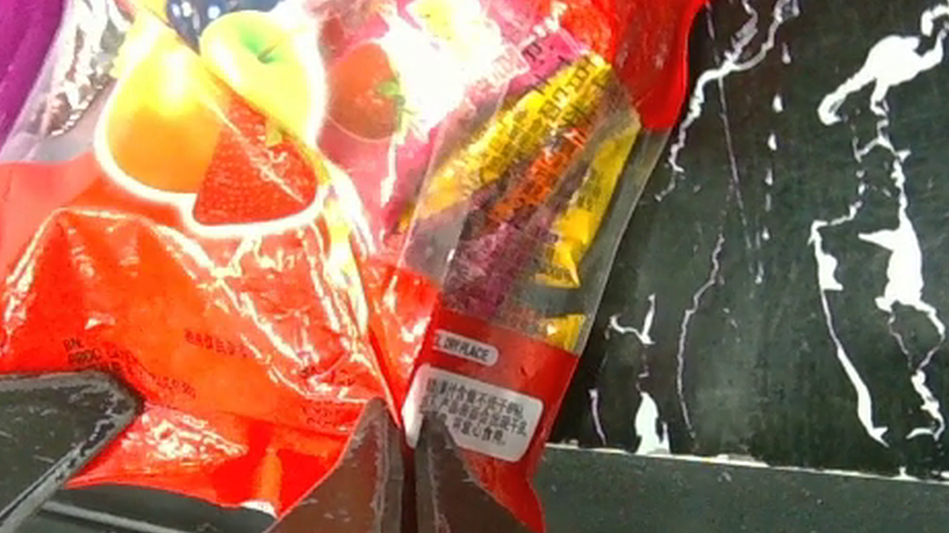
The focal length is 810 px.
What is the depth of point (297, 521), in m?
0.09
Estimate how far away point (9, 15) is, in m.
0.24
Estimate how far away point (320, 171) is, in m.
0.14
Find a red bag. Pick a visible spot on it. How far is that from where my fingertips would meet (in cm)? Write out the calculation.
Where the fingertips would meet: pixel (412, 439), depth ≈ 14.9 cm
Red bag: pixel (338, 138), depth ≈ 13.1 cm
Ahead = object depth − fingertip depth = 13.1 − 14.9 = -1.8 cm
Right of the fingertips ≈ -1.2 cm
Down from the fingertips ≈ -5.1 cm
Total distance = √(ahead² + right² + down²) = √((-1.8)² + (-1.2)² + (-5.1)²) = 5.5 cm
